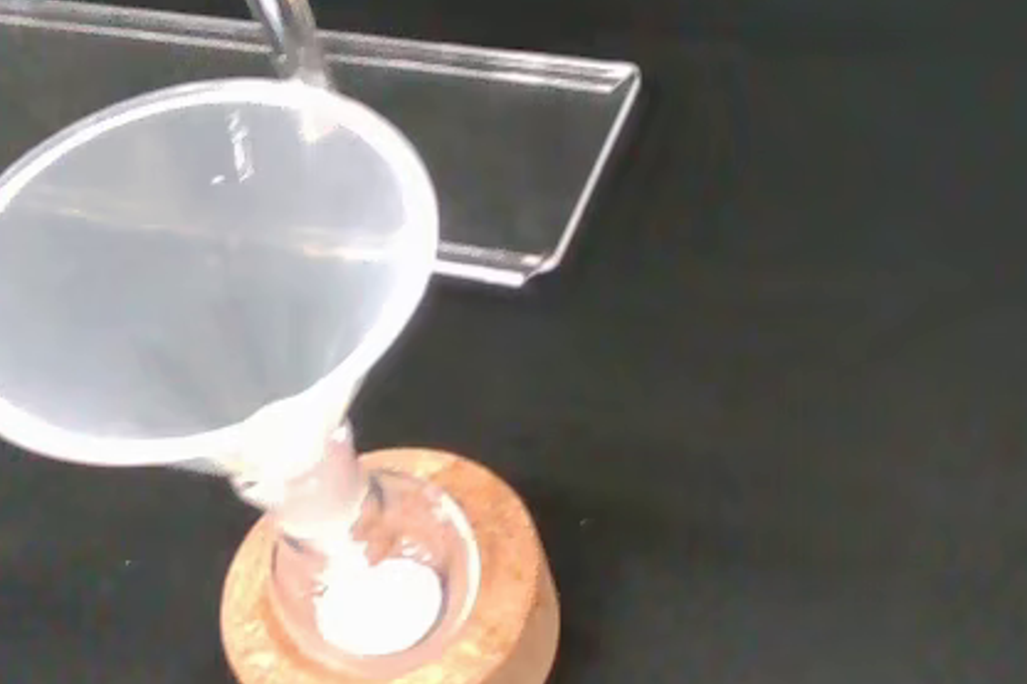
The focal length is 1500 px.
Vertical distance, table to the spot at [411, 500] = 0.053 m
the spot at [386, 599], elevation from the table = 0.039 m
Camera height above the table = 0.339 m
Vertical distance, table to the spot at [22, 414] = 0.153 m
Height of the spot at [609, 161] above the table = 0.000 m
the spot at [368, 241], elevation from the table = 0.137 m
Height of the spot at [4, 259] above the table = 0.149 m
